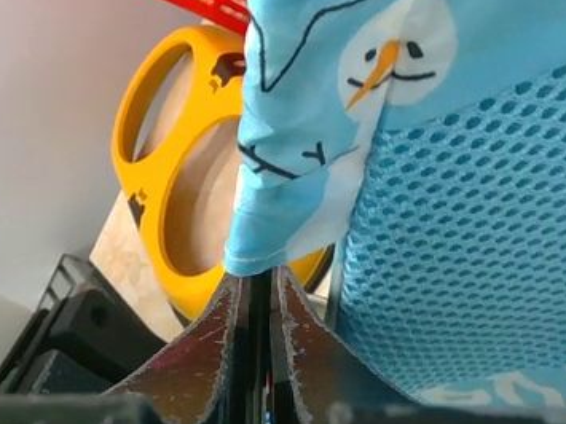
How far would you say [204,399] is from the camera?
75 millimetres

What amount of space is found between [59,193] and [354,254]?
62.8cm

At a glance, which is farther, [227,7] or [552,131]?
[227,7]

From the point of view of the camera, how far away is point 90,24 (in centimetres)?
66.2

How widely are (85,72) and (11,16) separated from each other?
92 mm

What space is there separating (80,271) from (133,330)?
0.50 meters

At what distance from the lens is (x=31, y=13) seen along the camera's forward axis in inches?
24.63

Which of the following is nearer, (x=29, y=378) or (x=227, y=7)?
(x=29, y=378)

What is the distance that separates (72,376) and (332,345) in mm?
126

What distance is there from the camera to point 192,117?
0.53 metres

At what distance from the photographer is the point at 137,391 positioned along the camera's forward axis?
7.9 centimetres

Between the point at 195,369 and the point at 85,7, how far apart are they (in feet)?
2.12

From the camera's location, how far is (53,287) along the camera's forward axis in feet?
2.37

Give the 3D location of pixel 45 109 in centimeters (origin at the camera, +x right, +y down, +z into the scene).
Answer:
(-25.5, -11.0, 66.4)

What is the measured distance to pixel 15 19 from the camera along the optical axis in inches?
24.42

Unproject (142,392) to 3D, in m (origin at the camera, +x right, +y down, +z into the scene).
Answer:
(-0.017, 0.022, 0.077)

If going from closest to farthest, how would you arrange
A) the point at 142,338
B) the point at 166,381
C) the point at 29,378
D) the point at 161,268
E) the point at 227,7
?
1. the point at 166,381
2. the point at 29,378
3. the point at 142,338
4. the point at 161,268
5. the point at 227,7

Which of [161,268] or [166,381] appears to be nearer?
[166,381]

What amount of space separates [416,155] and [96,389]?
5.29 inches

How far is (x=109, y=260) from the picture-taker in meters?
0.65

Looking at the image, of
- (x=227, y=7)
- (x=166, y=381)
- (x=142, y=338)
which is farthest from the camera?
(x=227, y=7)

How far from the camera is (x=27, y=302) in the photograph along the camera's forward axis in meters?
0.72

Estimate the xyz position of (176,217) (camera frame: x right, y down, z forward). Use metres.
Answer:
(-0.091, 0.005, 0.533)
